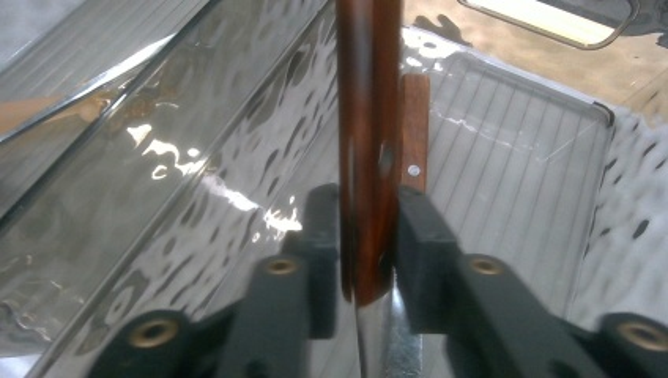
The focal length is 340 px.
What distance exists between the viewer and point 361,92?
2.87 inches

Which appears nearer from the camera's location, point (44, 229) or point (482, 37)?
point (44, 229)

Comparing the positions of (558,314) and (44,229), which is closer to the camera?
(44,229)

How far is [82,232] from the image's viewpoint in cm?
11.8

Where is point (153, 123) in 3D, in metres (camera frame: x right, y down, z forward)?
(-0.066, -0.024, 0.125)

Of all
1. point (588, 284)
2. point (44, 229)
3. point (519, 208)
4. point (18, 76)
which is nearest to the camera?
point (44, 229)

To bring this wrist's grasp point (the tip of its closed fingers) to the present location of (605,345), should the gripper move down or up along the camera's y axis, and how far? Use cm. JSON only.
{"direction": "down", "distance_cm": 1.8}

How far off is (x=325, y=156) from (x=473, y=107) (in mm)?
94

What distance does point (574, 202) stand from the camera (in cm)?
18.0

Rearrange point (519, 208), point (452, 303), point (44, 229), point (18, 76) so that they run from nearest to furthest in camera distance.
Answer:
point (452, 303), point (44, 229), point (519, 208), point (18, 76)

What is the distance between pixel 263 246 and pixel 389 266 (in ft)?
0.31

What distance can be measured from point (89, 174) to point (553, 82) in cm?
24.1

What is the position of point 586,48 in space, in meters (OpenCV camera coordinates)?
(0.136, -0.076, 0.183)

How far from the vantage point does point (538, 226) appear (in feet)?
0.57

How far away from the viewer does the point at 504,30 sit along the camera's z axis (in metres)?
0.20

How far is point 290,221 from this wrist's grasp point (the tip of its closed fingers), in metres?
0.07

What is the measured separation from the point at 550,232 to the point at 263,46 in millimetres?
172

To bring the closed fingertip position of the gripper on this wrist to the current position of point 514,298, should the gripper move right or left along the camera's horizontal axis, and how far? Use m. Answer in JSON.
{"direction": "right", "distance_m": 0.022}

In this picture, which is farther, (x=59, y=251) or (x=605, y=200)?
(x=605, y=200)

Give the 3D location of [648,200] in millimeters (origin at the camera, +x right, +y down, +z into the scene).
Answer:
(133, 5, 144)

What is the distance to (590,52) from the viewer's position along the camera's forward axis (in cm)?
18.4

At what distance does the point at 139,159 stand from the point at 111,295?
0.211 ft

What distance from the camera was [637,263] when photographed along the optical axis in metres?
0.13

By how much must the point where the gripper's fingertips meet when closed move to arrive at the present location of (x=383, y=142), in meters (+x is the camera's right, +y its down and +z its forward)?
(0.002, -0.017, -0.036)

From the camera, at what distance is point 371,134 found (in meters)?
0.07

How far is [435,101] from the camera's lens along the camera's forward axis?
20.4 cm

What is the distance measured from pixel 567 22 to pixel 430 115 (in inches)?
3.23
